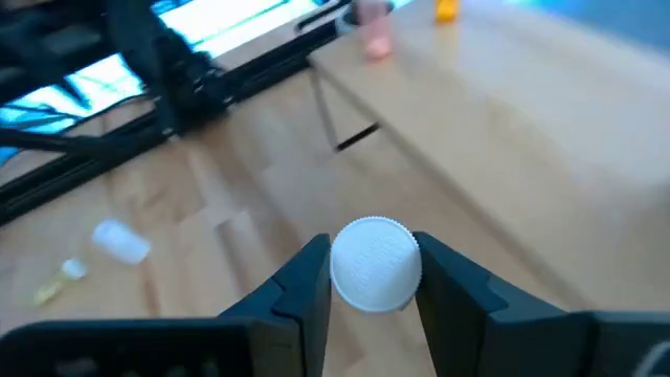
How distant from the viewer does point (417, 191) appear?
0.406 metres

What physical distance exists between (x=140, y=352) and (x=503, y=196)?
0.710ft

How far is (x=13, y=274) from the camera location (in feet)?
1.474

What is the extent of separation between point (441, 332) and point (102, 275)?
18.66 inches

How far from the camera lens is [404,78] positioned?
302mm

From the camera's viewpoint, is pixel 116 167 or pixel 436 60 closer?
pixel 436 60

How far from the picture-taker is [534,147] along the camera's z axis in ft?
0.758

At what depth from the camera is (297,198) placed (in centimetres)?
43.3

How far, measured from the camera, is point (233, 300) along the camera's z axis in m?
0.366

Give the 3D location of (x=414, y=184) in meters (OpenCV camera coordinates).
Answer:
(0.088, -0.006, 0.412)

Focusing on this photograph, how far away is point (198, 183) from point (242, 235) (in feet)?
0.409

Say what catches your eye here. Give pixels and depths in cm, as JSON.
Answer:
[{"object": "white-capped bottle", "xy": [374, 265], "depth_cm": 9.3}]

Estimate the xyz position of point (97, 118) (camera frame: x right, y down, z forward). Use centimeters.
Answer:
(-46.5, -13.5, 63.9)

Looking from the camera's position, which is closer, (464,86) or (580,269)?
(580,269)

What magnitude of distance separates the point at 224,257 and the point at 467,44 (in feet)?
1.133

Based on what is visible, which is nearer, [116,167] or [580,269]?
[580,269]

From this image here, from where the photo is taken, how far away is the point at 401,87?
0.295m

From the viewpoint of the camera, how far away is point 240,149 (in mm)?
511
